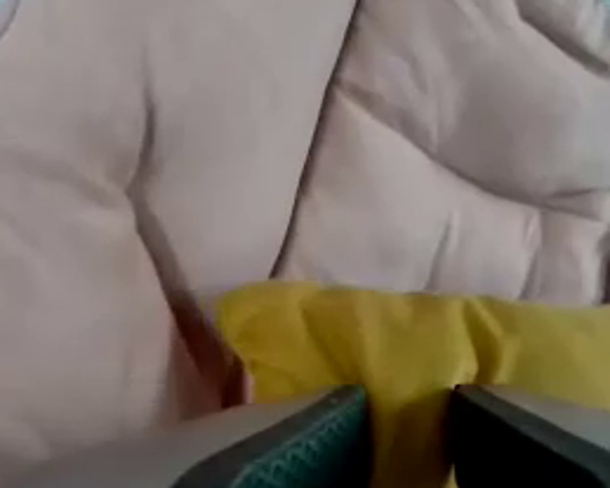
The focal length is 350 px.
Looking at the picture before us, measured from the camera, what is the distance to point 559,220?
28.4cm

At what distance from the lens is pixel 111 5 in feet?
0.374

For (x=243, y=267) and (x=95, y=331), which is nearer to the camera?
(x=95, y=331)

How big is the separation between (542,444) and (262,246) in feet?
0.585

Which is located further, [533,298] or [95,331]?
[533,298]

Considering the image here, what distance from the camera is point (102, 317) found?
128 mm

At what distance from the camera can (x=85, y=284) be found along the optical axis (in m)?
0.123

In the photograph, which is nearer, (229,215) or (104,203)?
(104,203)

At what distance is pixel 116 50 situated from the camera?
0.119 m

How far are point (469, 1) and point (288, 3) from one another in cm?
13.2

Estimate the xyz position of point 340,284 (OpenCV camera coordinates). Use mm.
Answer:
(24, 29, 254)

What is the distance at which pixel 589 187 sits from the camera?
0.856 feet

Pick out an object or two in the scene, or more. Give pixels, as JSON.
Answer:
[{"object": "cushion", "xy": [535, 345]}]

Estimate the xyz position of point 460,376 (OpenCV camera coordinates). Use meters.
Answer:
(0.046, 0.042, 0.099)

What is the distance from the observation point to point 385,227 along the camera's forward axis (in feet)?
0.837

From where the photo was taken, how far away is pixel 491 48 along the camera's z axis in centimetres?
20.7

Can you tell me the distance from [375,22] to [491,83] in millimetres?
96

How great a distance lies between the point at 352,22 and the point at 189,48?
0.135 meters
